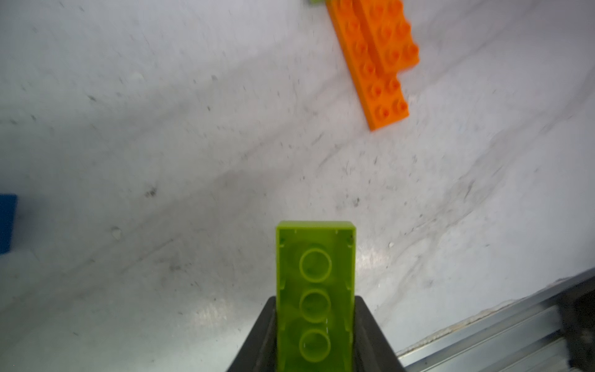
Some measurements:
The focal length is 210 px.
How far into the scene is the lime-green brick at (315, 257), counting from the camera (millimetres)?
The depth of the lime-green brick at (315, 257) is 80 mm.
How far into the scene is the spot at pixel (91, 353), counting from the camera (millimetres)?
The depth of the spot at pixel (91, 353) is 123 mm.
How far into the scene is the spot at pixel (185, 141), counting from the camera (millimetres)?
The depth of the spot at pixel (185, 141) is 135 mm.
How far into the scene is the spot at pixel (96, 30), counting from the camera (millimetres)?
The depth of the spot at pixel (96, 30) is 128 mm.
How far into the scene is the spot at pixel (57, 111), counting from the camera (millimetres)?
The depth of the spot at pixel (57, 111) is 123 mm.
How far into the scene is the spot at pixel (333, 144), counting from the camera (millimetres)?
The depth of the spot at pixel (333, 144) is 155 mm.
